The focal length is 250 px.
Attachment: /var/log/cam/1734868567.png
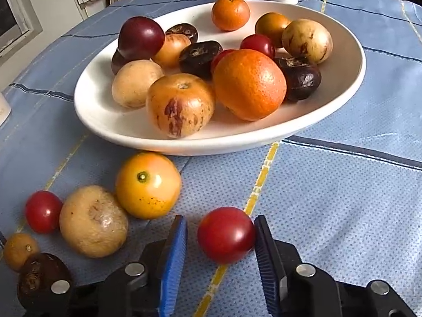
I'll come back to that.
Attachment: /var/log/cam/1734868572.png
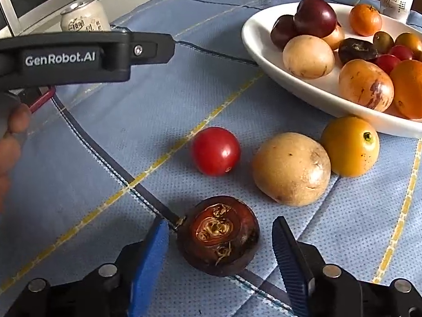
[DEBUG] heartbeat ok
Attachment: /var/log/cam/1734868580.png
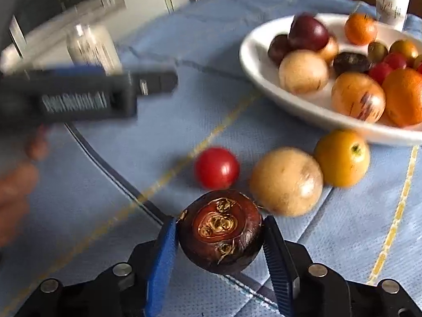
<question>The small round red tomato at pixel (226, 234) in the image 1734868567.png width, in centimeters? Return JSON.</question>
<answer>{"value_cm": 2.7}</answer>
